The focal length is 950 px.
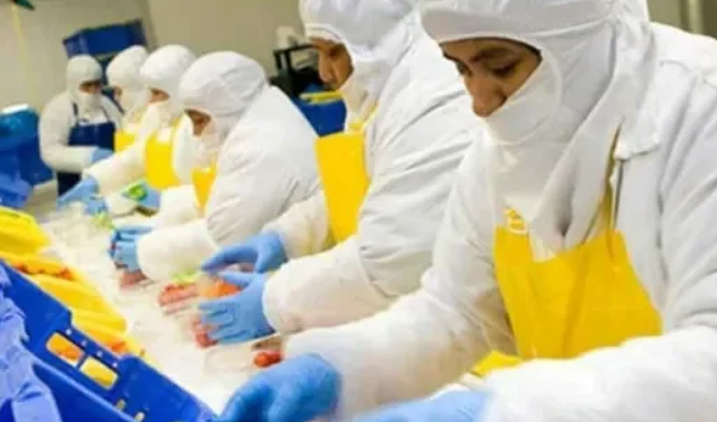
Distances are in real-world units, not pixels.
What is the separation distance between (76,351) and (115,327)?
12.9 inches

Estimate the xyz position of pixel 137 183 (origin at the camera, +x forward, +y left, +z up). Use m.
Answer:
(4.51, 1.05, 0.13)

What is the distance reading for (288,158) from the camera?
10.0 ft

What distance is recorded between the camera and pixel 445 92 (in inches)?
80.8

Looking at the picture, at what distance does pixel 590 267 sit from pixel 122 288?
2.05 meters

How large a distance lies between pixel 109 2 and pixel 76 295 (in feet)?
15.7

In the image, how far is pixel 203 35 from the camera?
6925 millimetres

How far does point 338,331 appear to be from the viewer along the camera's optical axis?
1.49 m

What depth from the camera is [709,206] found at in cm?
108

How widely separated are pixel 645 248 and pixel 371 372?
0.49m

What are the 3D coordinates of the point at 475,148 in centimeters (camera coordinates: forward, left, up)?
(151, -19, 10)

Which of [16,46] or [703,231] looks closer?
[703,231]

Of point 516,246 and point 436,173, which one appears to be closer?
point 516,246

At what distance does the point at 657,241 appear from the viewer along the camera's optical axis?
3.84ft

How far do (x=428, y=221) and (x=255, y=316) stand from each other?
441 millimetres

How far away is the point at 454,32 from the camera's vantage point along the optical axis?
1217 millimetres

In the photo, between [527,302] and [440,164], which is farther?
[440,164]

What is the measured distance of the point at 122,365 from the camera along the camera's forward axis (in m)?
1.40

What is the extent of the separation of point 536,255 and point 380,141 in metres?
0.86

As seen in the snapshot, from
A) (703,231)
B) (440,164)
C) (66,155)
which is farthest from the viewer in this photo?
(66,155)

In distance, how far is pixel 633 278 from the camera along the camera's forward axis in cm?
121

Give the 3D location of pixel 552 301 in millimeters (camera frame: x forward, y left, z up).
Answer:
(1321, -270, -126)

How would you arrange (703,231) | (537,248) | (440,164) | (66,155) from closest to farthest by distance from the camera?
(703,231) → (537,248) → (440,164) → (66,155)
